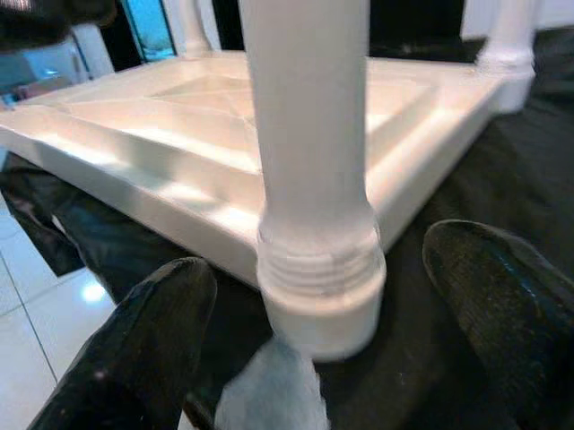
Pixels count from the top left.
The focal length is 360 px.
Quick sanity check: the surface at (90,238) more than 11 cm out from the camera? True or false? True.
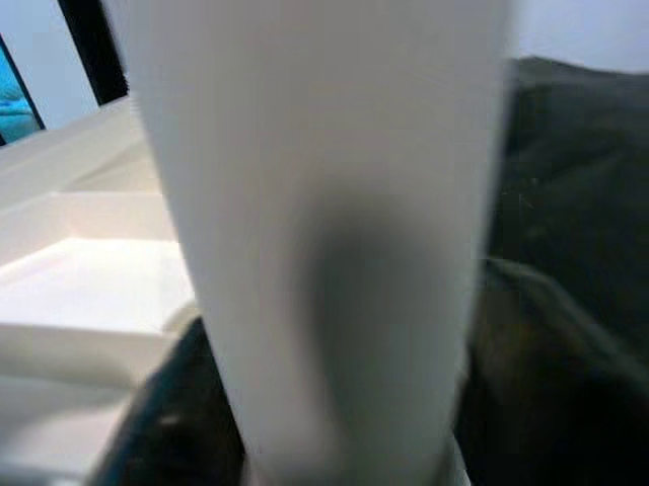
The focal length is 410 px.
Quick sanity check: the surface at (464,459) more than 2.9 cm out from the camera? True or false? True.
